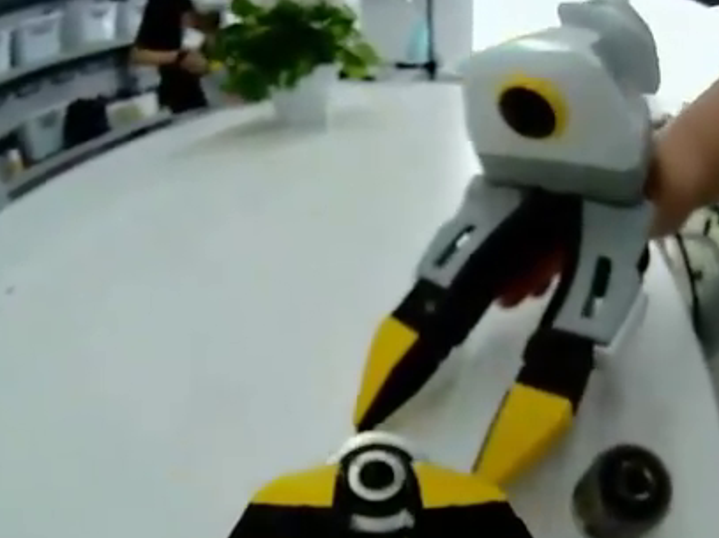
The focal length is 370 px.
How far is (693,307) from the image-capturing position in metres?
0.199

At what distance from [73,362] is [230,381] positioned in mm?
124

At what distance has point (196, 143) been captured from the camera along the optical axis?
71.4 cm

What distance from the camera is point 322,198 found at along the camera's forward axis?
1.253ft

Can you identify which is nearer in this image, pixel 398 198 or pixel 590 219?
pixel 590 219

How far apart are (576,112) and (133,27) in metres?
2.418

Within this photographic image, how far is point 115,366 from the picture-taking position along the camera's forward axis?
190 millimetres

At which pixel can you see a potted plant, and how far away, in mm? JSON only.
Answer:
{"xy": [285, 46], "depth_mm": 615}

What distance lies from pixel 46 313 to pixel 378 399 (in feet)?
0.962

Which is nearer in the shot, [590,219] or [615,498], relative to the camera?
[615,498]

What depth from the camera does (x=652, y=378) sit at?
158 millimetres

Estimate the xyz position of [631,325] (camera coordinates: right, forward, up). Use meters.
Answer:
(0.092, 0.102, -0.018)

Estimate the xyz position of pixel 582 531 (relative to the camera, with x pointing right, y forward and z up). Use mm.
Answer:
(86, 100, -100)

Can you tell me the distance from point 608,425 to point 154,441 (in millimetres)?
218

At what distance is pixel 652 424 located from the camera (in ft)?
0.440

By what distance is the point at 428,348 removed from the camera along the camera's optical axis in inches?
5.82

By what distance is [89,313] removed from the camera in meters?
0.237

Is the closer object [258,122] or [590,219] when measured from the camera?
[590,219]
